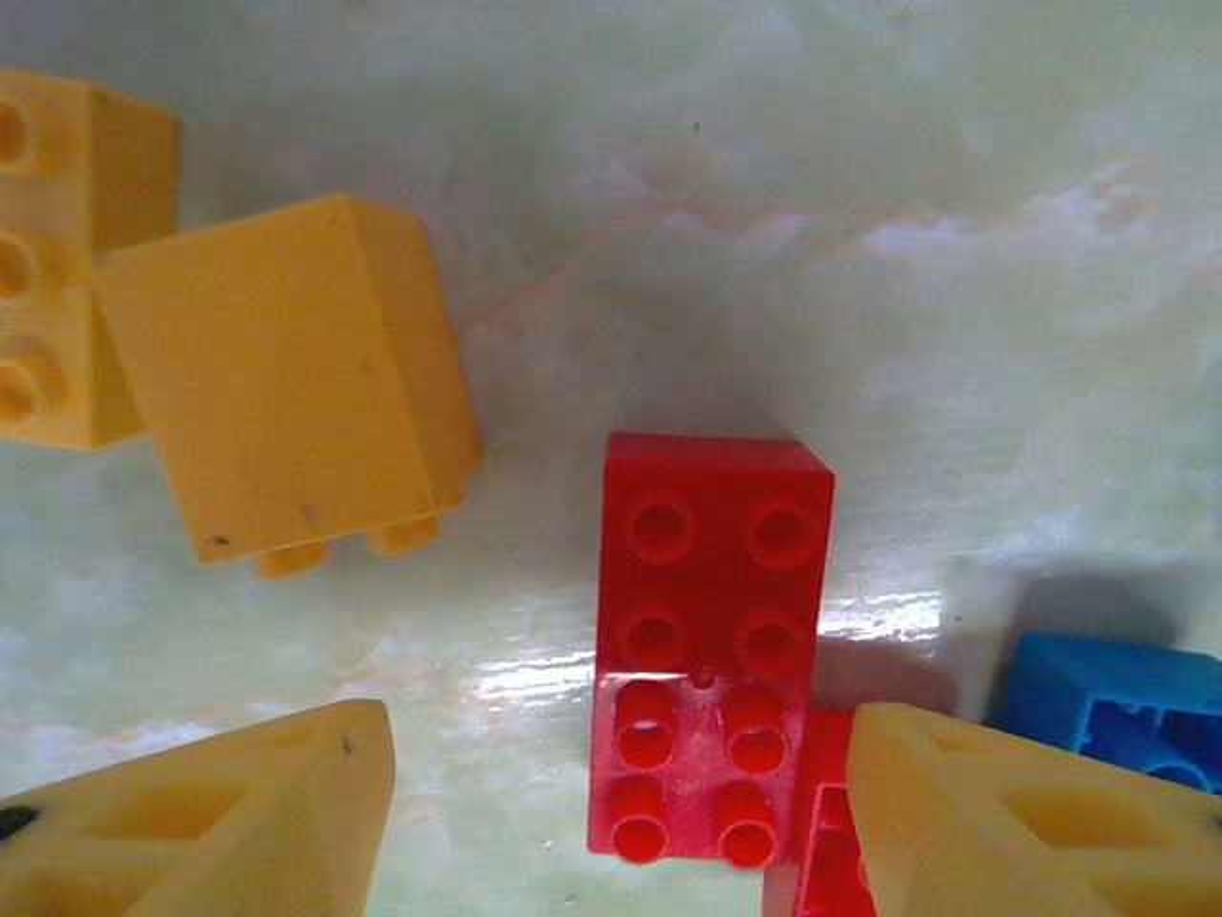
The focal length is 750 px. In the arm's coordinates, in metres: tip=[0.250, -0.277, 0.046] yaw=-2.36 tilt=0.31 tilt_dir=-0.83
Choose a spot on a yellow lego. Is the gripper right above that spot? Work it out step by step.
Yellow lego: at (86, 153)
Going straight down, the gripper lands at: (619, 655)
Error right in the picture ≈ -0.067 m
Error up in the picture ≈ 0.067 m
Picture right, in the arm's axes = (cos(yaw), sin(yaw)) = (cos(-2.36), sin(-2.36)) = (-0.710, -0.704)
Picture up, in the arm's axes = (-sin(yaw), cos(yaw)) = (0.704, -0.710)
Move = error right × picture right + error up × picture up = -0.067 × (-0.710, -0.704) + 0.067 × (0.704, -0.710) = (0.095, 0.000) m
Target = tip + move = (0.250, -0.277) + (0.095, 0.000) = (0.345, -0.277) m
Distance to move = √(0.095² + 0.000²) = 0.095 m
Lined up (within 0.02 m)? 0.095 ≥ 0.02, so no
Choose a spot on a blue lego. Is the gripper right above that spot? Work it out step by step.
Blue lego: at (1138, 707)
Going straight down, the gripper lands at: (619, 655)
Error right in the picture ≈ 0.075 m
Error up in the picture ≈ -0.008 m
Picture right, in the arm's axes = (cos(yaw), sin(yaw)) = (cos(-2.36), sin(-2.36)) = (-0.710, -0.704)
Picture up, in the arm's axes = (-sin(yaw), cos(yaw)) = (0.704, -0.710)
Move = error right × picture right + error up × picture up = 0.075 × (-0.710, -0.704) + (-0.008) × (0.704, -0.710) = (-0.059, -0.047) m
Target = tip + move = (0.250, -0.277) + (-0.059, -0.047) = (0.191, -0.324) m
Distance to move = √((-0.059)² + (-0.047)²) = 0.075 m
Lined up (within 0.02 m)? 0.075 ≥ 0.02, so no
